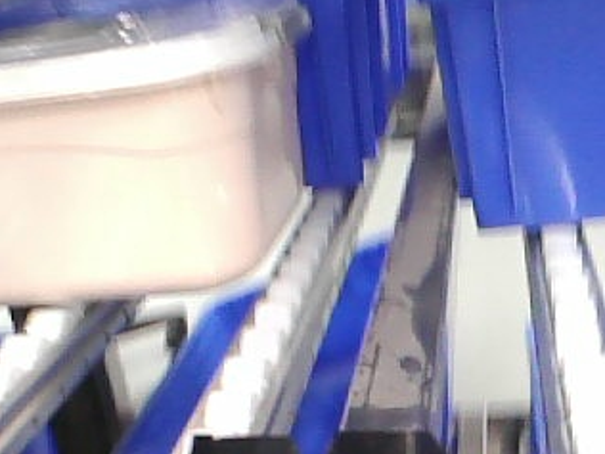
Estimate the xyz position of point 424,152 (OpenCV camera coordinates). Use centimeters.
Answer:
(9.3, -5.7, 73.2)

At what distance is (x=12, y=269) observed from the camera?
55.4cm

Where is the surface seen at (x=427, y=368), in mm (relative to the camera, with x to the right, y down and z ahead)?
(54, 61, 414)

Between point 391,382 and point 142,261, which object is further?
point 142,261

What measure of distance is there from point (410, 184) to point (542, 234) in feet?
0.32

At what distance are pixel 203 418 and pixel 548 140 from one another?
0.924 feet

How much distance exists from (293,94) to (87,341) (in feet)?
0.69

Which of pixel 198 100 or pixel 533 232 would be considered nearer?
pixel 198 100

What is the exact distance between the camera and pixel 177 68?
0.47 meters

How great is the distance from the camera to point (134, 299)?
61.2 cm

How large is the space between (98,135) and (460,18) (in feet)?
0.73

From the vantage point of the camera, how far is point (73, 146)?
1.652 ft

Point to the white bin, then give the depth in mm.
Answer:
(56, 179), 517 mm

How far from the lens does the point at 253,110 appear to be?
53.1 cm

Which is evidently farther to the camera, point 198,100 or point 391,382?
point 198,100

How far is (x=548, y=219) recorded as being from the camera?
616mm

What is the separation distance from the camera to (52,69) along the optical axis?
477 millimetres

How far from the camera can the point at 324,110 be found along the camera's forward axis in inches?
27.07
